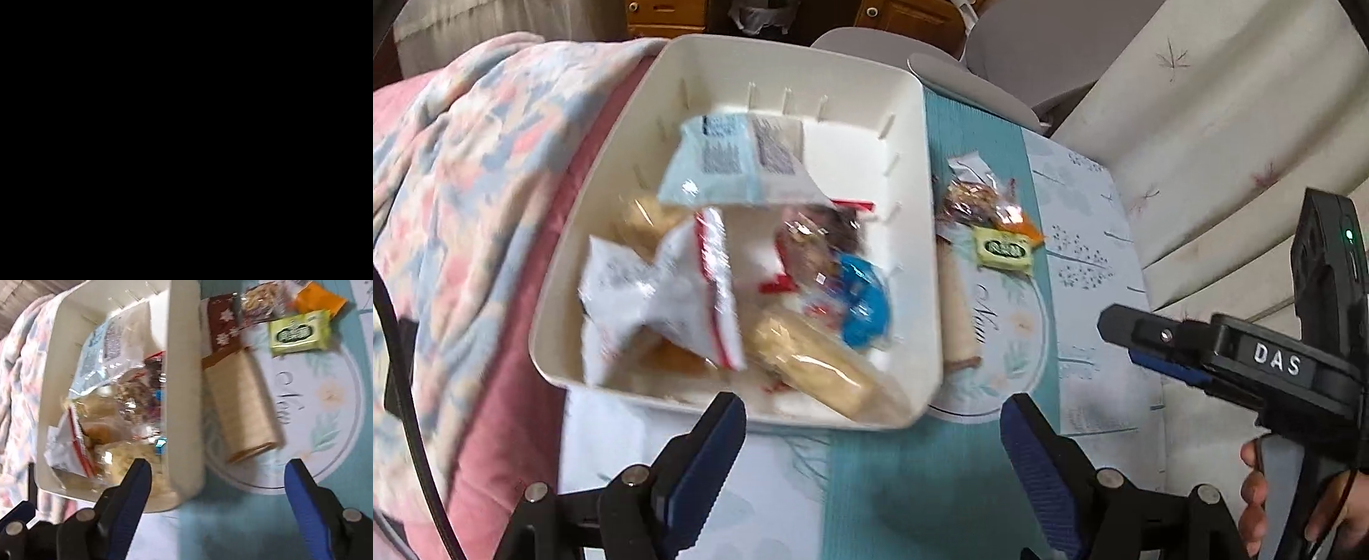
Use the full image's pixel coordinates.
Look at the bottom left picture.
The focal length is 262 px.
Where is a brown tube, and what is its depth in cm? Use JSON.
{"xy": [244, 399], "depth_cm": 28.0}
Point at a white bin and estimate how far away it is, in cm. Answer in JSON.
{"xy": [184, 340], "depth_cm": 28.2}
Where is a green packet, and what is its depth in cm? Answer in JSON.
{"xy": [297, 333], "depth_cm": 26.1}
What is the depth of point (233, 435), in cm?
27.7
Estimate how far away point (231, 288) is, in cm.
33.6
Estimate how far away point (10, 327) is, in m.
1.63
